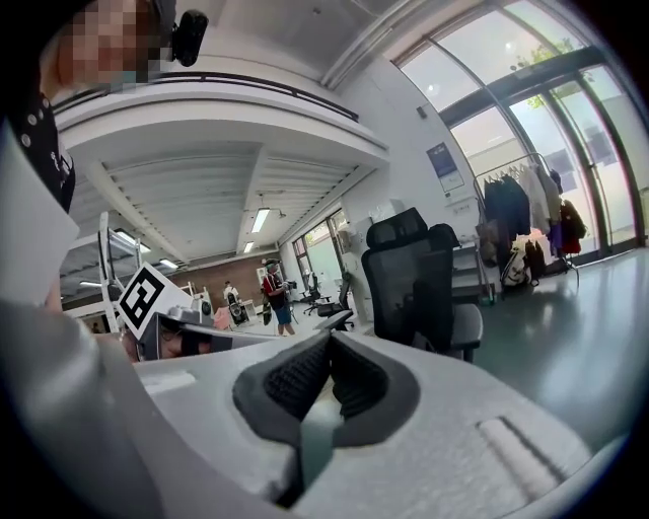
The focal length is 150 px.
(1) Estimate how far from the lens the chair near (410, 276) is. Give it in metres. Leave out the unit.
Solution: 0.754
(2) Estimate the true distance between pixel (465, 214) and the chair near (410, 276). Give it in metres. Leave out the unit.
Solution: 1.824
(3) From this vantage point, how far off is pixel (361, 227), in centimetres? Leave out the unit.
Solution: 264.2
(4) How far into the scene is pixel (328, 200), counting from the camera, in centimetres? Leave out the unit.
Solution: 371.9
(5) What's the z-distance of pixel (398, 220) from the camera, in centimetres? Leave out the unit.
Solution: 83.2
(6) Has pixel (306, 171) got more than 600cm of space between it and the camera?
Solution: no
